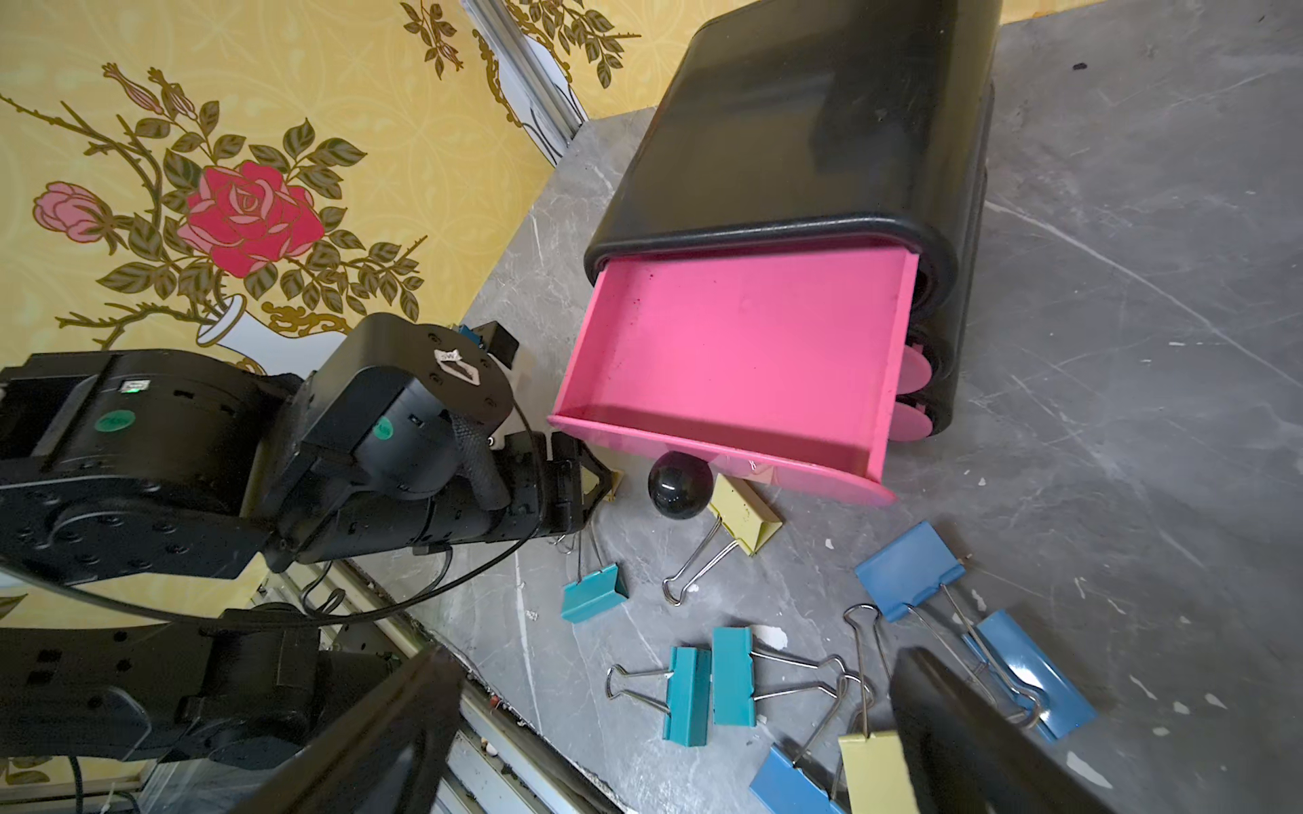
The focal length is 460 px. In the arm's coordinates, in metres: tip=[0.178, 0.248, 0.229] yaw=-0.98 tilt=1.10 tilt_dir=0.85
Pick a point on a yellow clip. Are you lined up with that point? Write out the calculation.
Yellow clip: pixel (748, 518)
Going straight down, the gripper lands at: (840, 707)
Error right in the picture ≈ -0.038 m
Error up in the picture ≈ 0.104 m
Picture right, in the arm's axes = (cos(yaw), sin(yaw)) = (cos(-0.98), sin(-0.98)) = (0.557, -0.830)
Picture up, in the arm's axes = (-sin(yaw), cos(yaw)) = (0.830, 0.557)
Move = error right × picture right + error up × picture up = -0.038 × (0.557, -0.830) + 0.104 × (0.830, 0.557) = (0.065, 0.089) m
Target = tip + move = (0.178, 0.248) + (0.065, 0.089) = (0.243, 0.337) m
Distance to move = √(0.065² + 0.089²) = 0.110 m
Lined up (within 0.02 m)? 0.110 ≥ 0.02, so no
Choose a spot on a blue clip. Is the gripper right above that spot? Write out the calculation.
Blue clip: pixel (902, 574)
Going straight down, the gripper lands at: (840, 707)
Error right in the picture ≈ 0.049 m
Error up in the picture ≈ 0.060 m
Picture right, in the arm's axes = (cos(yaw), sin(yaw)) = (cos(-0.98), sin(-0.98)) = (0.557, -0.830)
Picture up, in the arm's axes = (-sin(yaw), cos(yaw)) = (0.830, 0.557)
Move = error right × picture right + error up × picture up = 0.049 × (0.557, -0.830) + 0.060 × (0.830, 0.557) = (0.077, -0.007) m
Target = tip + move = (0.178, 0.248) + (0.077, -0.007) = (0.255, 0.241) m
Distance to move = √(0.077² + (-0.007)²) = 0.077 m
Lined up (within 0.02 m)? 0.077 ≥ 0.02, so no
